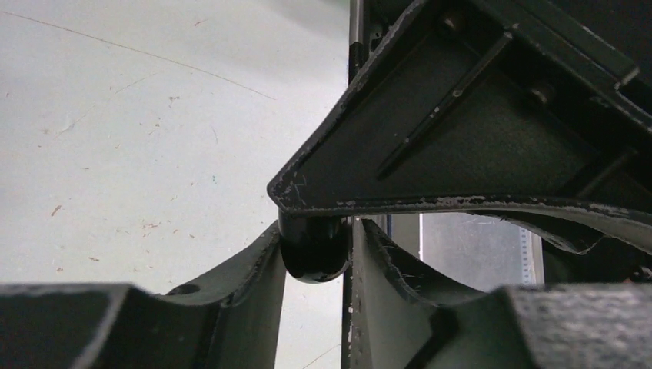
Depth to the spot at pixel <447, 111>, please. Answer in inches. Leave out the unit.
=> 3.5
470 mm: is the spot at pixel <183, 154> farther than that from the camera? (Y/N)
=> N
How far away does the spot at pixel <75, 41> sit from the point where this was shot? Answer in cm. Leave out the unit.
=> 21.8
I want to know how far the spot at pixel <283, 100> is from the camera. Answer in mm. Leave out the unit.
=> 323
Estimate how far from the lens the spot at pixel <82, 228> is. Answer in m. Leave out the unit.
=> 0.209
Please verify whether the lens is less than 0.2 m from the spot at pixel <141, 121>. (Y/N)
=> N
